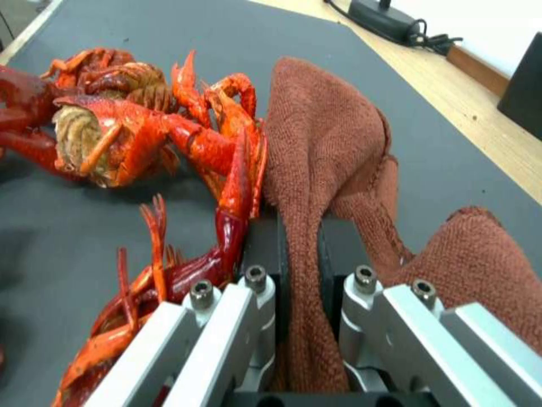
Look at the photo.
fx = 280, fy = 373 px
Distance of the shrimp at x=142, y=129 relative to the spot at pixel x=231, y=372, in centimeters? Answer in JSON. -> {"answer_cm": 9.6}
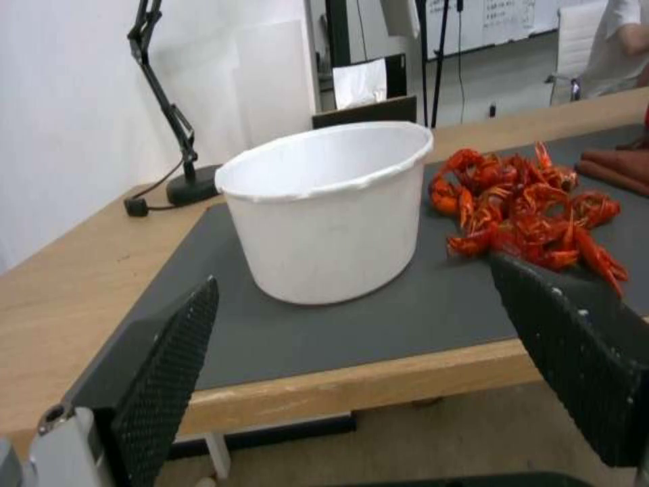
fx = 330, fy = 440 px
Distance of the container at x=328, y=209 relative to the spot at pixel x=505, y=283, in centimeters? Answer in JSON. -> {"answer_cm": 15.4}
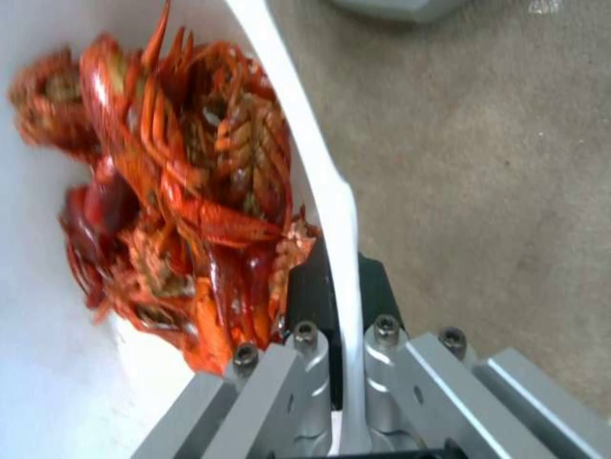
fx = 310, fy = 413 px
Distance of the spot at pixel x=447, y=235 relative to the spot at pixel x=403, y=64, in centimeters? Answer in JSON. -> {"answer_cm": 28.1}
